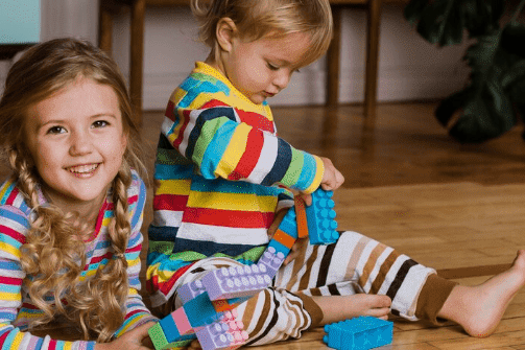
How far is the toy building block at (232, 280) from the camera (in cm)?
139.4
